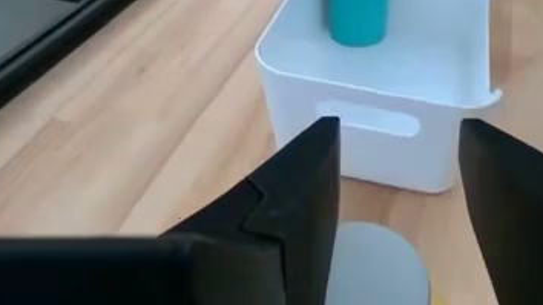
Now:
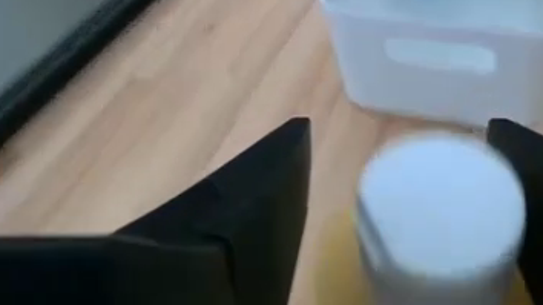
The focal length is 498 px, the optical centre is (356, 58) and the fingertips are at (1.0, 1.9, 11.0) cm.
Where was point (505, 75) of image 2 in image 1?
[427, 142]
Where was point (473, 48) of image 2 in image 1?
[400, 112]
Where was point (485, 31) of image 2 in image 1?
[412, 96]
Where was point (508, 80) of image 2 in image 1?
[430, 147]
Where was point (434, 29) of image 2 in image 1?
[365, 93]
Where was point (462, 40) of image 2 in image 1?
[390, 103]
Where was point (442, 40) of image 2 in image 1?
[372, 104]
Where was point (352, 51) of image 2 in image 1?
[284, 107]
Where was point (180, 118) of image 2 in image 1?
[103, 164]
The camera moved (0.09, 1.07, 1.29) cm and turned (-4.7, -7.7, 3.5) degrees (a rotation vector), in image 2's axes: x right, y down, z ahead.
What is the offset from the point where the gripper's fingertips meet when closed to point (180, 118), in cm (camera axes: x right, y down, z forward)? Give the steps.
In image 1: (103, 164)
Lens distortion: small, but the parallax is too slight for a reliable depth
Estimated depth: about 31.6 cm
Right of the camera: about -11.3 cm
Down from the camera: about 3.9 cm
Offset = (right, down, depth) - fingertips = (-11.3, 3.9, 31.6) - (1.0, 1.9, 11.0) = (-12.3, 2.0, 20.6) cm
Would the fingertips close on that exact spot? no
